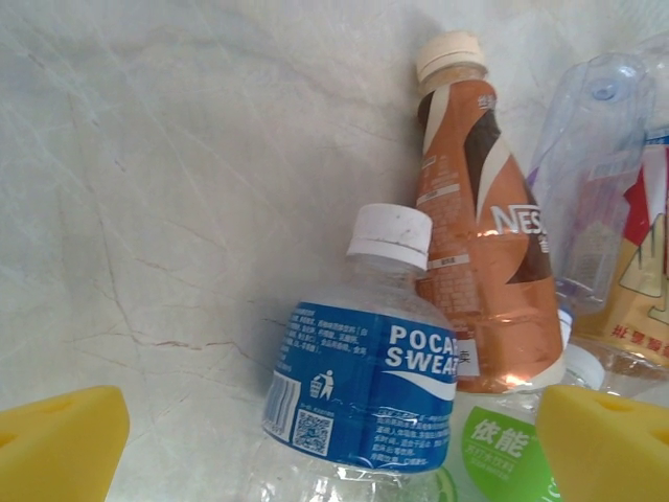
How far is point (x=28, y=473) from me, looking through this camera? 0.064 m.
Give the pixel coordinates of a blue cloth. I can't tell, because I don't see any blue cloth.
